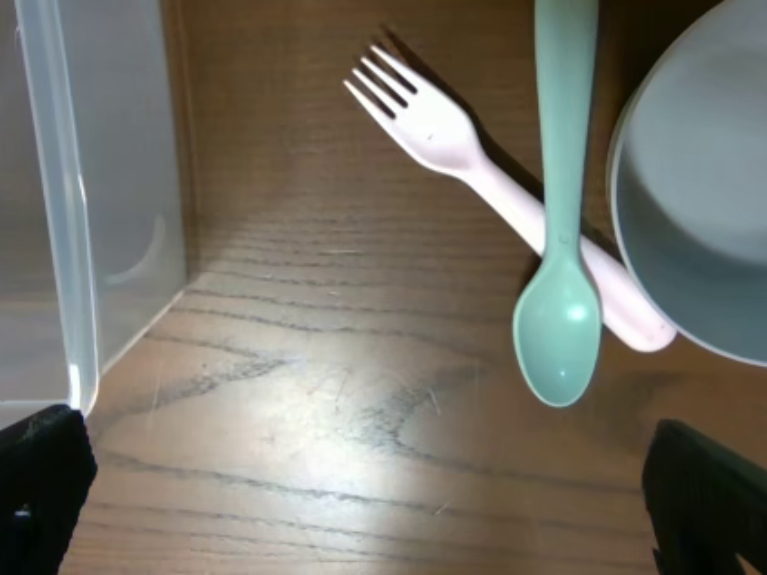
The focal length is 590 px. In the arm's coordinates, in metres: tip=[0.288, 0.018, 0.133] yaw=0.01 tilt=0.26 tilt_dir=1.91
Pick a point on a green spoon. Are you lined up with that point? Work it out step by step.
Green spoon: pixel (561, 196)
Spot straight below the gripper: (392, 266)
Offset right in the image ≈ 0.063 m
Offset up in the image ≈ 0.030 m
Image right, in the arm's axes = (cos(yaw), sin(yaw)) = (cos(0.01), sin(0.01)) = (1.000, 0.010)
Image up, in the arm's axes = (-sin(yaw), cos(yaw)) = (-0.010, 1.000)
Move = offset right × image right + offset up × image up = 0.063 × (1.000, 0.010) + 0.030 × (-0.010, 1.000) = (0.063, 0.031) m
New position = tip + move = (0.288, 0.018) + (0.063, 0.031) = (0.351, 0.049) m
Length of the move = √(0.063² + 0.031²) = 0.070 m
Lined up (within 0.02 m)? 0.070 ≥ 0.02, so no
